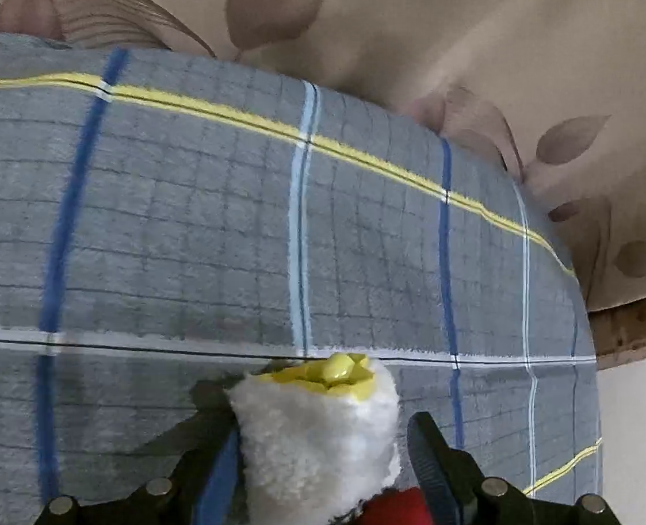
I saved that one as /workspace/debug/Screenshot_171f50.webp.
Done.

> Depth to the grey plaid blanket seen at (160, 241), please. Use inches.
Close to 5.0 inches.
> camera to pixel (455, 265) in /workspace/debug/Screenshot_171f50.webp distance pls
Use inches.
8.6 inches, roughly.
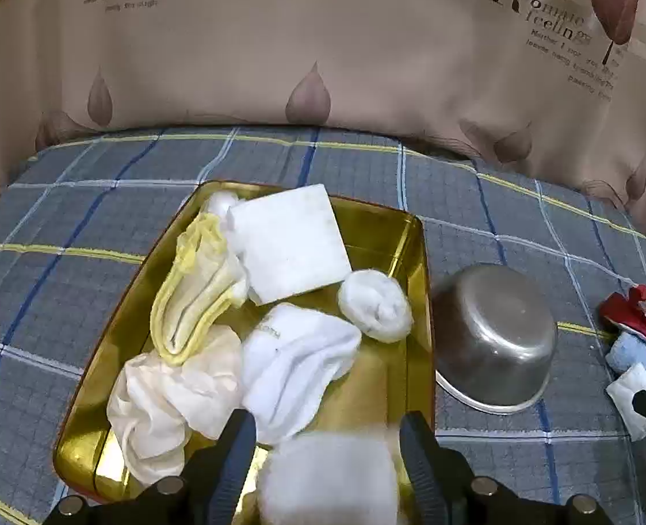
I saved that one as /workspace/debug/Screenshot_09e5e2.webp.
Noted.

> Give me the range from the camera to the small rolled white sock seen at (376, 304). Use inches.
Estimated at 8.9 inches.
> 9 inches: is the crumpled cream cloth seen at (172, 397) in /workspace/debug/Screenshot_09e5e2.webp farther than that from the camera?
nope
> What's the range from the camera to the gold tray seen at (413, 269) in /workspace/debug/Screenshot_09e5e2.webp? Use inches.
That's 9.7 inches.
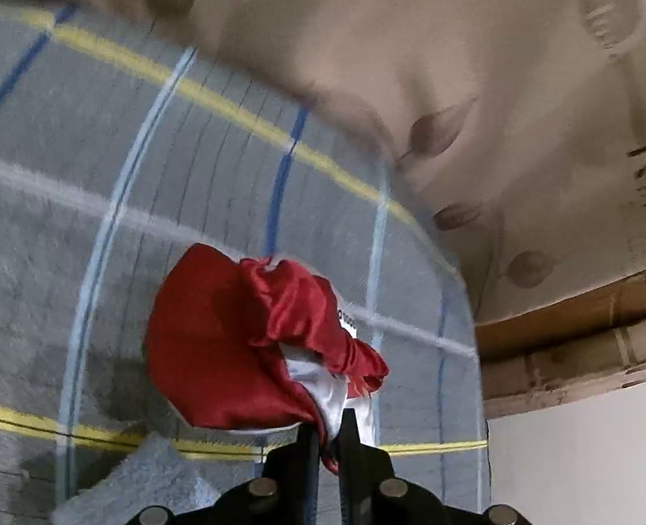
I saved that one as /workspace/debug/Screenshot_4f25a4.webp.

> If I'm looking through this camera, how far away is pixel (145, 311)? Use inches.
It's about 5.9 inches away.
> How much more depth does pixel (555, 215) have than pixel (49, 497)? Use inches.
12.3 inches farther.
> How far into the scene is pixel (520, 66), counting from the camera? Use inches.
It's about 9.6 inches away.
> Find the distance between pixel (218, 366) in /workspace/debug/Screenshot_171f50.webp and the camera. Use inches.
4.9 inches from the camera.
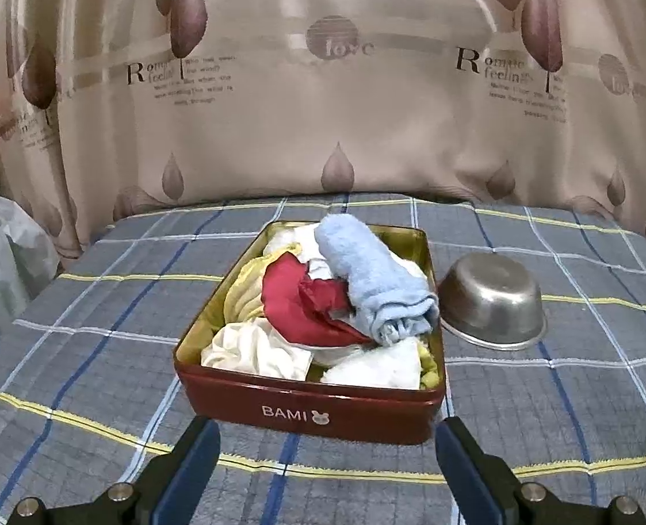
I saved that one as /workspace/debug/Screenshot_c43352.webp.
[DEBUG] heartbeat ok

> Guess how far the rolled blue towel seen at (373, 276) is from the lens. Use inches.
Depth: 9.2 inches.
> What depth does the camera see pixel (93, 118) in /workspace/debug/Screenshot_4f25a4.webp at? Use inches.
Looks like 6.1 inches.
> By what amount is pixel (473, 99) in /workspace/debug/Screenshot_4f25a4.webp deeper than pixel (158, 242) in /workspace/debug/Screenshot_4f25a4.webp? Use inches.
Around 4.9 inches, I think.
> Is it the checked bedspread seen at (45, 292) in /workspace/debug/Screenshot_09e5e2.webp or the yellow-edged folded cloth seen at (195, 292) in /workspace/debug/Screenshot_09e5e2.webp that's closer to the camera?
The yellow-edged folded cloth, it seems.
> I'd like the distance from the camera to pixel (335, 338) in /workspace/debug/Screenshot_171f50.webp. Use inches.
Roughly 6.1 inches.
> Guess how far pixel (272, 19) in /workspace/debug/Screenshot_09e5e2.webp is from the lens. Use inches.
Maybe 13.4 inches.
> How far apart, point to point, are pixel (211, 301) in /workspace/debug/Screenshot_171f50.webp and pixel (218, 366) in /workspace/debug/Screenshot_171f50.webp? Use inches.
That's roughly 1.0 inches.
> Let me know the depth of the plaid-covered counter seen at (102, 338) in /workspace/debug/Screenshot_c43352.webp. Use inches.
Approximately 11.9 inches.
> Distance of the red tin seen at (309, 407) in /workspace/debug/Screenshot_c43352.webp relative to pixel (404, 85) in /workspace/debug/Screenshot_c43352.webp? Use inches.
About 19.6 inches, straight-line.
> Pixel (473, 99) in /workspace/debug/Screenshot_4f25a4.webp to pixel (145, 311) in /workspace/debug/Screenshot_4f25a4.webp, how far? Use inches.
Estimated: 12.6 inches.
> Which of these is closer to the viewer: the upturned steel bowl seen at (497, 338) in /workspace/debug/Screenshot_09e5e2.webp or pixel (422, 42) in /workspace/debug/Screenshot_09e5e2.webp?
Should be the upturned steel bowl seen at (497, 338) in /workspace/debug/Screenshot_09e5e2.webp.
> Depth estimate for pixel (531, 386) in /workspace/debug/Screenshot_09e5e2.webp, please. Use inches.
Around 8.1 inches.
